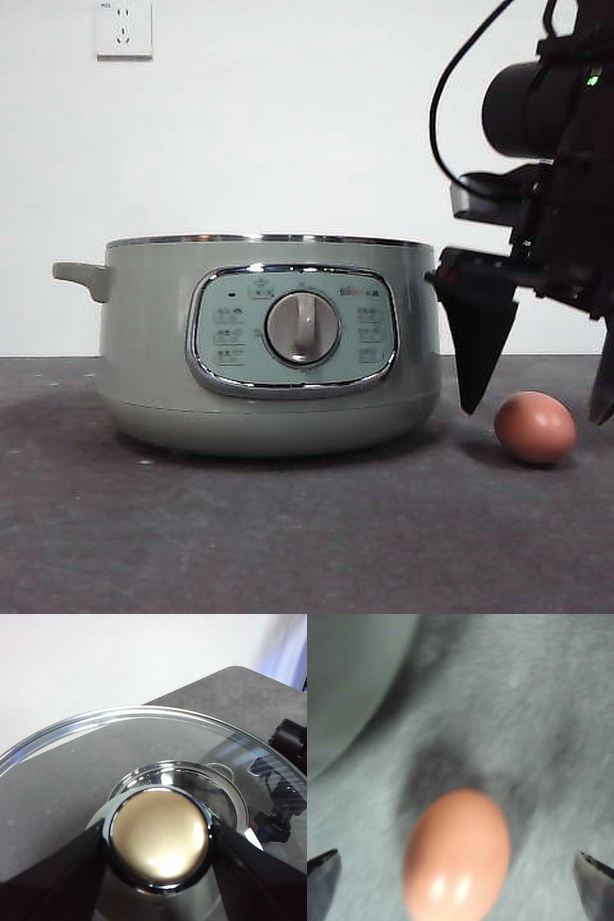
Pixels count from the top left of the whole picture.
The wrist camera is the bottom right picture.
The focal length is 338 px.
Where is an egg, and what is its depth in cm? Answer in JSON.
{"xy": [456, 862], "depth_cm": 12.6}
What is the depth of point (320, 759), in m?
0.13
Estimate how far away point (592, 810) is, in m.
0.15
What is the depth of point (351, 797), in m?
0.17
